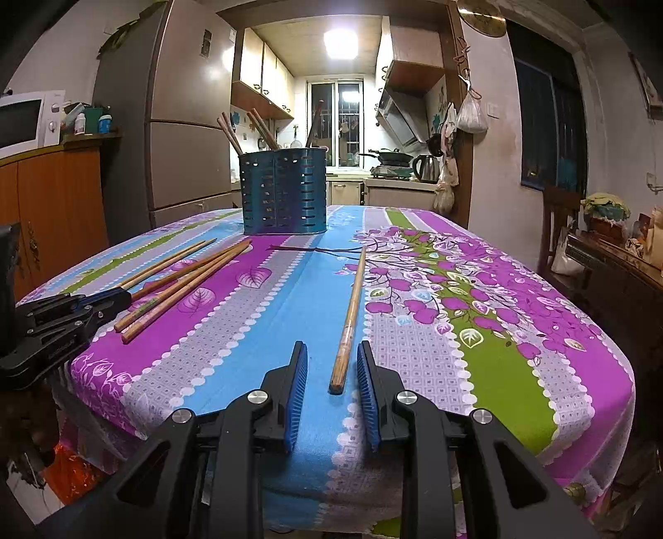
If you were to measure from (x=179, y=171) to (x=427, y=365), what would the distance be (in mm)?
1074

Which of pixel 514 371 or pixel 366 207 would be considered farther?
pixel 366 207

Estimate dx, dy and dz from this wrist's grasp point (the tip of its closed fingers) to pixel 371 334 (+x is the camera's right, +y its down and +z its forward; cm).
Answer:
(2.4, -0.5, 2.3)

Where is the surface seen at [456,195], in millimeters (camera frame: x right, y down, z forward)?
(721, -498, 1276)

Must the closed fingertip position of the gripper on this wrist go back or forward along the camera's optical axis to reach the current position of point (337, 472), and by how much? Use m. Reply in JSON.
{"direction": "back", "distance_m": 0.057}

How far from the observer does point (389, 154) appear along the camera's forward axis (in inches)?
76.40

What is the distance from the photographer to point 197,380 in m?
0.112

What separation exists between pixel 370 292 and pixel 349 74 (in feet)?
12.163

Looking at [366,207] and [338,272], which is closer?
[338,272]

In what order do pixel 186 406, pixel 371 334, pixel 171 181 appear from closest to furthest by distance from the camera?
pixel 186 406 < pixel 371 334 < pixel 171 181

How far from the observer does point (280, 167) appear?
14.20 inches

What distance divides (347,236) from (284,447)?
1.113 ft

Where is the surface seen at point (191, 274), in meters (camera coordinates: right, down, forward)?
(-0.150, -0.009, 0.248)

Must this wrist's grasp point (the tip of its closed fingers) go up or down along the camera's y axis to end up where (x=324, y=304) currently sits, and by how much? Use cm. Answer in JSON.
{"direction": "up", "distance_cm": 2.0}

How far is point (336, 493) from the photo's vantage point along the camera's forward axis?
0.217ft

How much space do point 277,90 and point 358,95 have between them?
1266 millimetres

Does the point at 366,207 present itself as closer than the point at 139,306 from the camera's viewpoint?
No

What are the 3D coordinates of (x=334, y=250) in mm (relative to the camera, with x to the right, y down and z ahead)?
(5, -40, 316)

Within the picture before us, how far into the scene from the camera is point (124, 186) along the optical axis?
2.376 ft

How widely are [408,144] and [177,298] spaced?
259.5 cm

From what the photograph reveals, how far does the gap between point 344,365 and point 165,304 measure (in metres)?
0.156

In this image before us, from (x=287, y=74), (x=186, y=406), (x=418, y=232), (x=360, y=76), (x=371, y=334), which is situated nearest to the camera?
(x=186, y=406)

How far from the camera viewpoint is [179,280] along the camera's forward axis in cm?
22.3

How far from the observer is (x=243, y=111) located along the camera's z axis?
7.380 feet

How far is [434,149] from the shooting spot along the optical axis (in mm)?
1249

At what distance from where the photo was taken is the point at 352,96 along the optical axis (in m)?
2.828

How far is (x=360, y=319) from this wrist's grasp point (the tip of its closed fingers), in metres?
0.047
